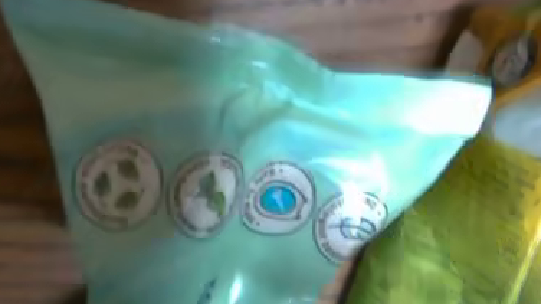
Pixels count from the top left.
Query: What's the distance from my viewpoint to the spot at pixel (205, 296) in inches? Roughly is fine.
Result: Approx. 3 inches
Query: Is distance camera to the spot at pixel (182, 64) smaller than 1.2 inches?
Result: No
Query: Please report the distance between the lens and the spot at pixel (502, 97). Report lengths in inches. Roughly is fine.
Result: Approx. 3 inches
